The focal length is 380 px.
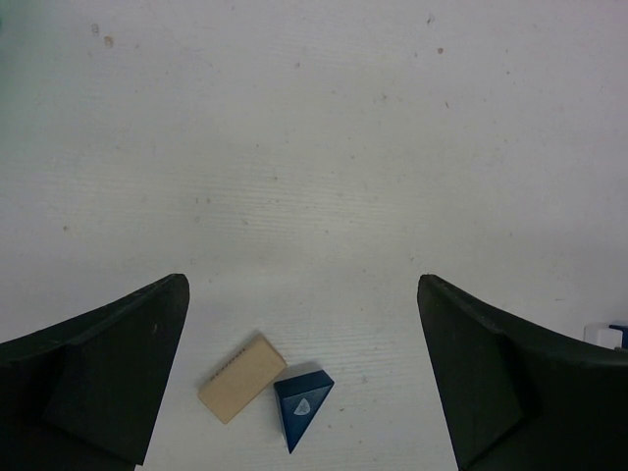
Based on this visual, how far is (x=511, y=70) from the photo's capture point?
1.149 feet

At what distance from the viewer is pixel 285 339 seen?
0.29 m

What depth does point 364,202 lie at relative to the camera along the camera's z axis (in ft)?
1.02

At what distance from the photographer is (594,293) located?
373 millimetres

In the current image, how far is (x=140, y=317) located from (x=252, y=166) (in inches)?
7.62

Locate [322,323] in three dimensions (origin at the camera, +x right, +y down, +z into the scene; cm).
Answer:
(0.2, 6.6, 30.0)

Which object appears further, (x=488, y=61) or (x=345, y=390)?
(x=488, y=61)

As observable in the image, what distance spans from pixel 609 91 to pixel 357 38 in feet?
0.89

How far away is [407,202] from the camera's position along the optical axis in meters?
0.32

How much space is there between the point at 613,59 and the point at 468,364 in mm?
437

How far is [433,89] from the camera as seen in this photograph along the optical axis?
32.8 centimetres

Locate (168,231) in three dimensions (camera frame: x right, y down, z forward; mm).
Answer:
(-108, -5, 272)

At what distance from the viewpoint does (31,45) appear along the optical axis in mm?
251

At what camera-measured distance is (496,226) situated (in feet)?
1.12

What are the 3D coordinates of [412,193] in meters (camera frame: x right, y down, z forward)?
(0.078, -0.038, 0.322)

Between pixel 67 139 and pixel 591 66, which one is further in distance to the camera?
pixel 591 66

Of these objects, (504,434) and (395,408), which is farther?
(395,408)

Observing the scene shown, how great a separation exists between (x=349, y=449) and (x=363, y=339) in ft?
0.29

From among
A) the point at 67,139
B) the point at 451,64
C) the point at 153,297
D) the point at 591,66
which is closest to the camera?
the point at 153,297

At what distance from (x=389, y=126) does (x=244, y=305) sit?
185 millimetres

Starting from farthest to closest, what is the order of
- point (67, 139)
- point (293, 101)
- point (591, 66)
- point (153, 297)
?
1. point (591, 66)
2. point (293, 101)
3. point (67, 139)
4. point (153, 297)

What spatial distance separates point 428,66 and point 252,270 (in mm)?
228

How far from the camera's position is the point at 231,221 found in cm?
28.3
